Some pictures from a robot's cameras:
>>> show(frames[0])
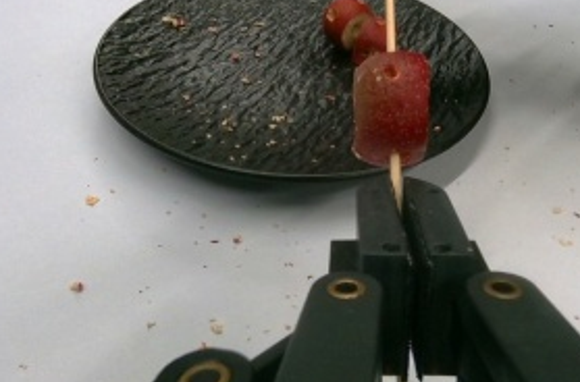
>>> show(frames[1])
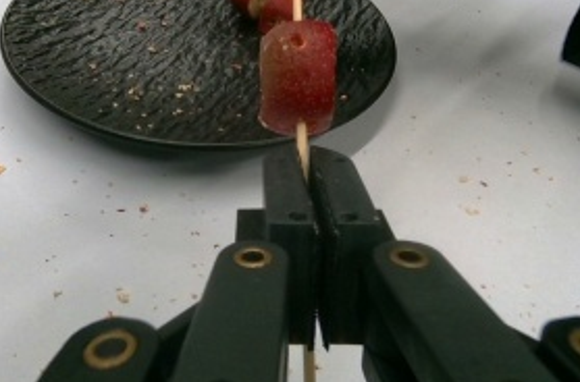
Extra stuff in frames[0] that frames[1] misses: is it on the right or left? left
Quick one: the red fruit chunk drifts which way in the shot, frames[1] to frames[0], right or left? right
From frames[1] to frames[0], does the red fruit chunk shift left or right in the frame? right
